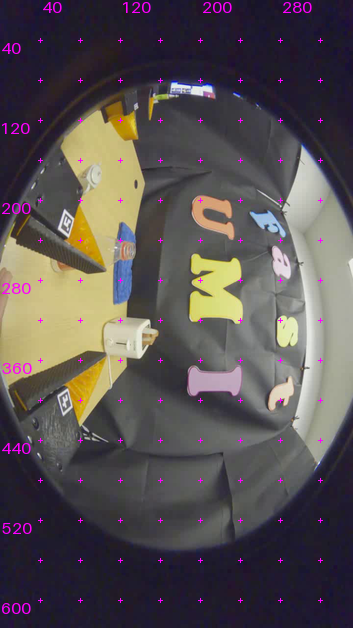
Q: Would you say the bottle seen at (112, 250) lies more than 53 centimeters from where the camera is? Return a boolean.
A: False
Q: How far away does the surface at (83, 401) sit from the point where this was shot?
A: Approx. 8.6 centimeters.
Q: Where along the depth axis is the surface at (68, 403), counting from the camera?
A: Approx. 6.1 centimeters.
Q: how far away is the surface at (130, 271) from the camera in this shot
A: Approx. 73.1 centimeters.
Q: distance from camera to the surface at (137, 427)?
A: Approx. 62.0 centimeters.
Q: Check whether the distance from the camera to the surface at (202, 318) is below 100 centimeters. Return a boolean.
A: True
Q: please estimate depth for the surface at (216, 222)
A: Approx. 83.3 centimeters.
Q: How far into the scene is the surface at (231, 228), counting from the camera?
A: Approx. 83.8 centimeters.
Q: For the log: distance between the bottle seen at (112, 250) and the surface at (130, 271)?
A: Approx. 53.4 centimeters.
